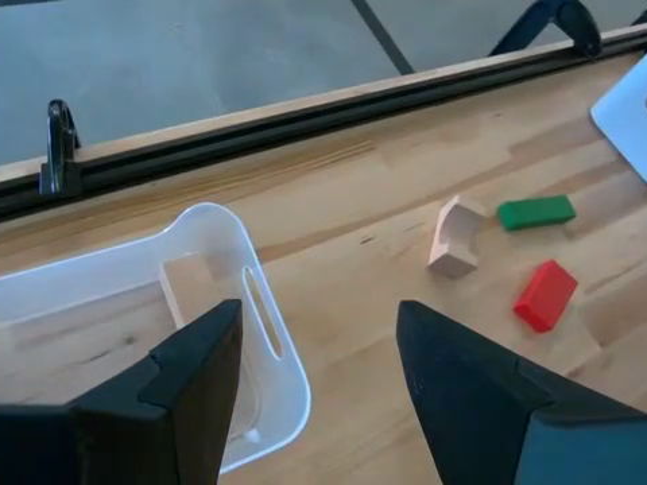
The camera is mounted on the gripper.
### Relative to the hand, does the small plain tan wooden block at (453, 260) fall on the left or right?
Right

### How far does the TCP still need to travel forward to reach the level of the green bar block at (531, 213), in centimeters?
29.6 centimeters

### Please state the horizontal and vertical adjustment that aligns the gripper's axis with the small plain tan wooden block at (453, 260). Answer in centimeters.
12.3 centimeters to the right and 7.5 centimeters down

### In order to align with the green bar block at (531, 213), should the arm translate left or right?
Right

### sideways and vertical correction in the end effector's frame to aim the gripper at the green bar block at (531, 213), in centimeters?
21.7 centimeters to the right and 5.4 centimeters down

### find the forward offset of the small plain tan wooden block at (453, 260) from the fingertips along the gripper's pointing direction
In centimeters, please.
23.1 centimeters

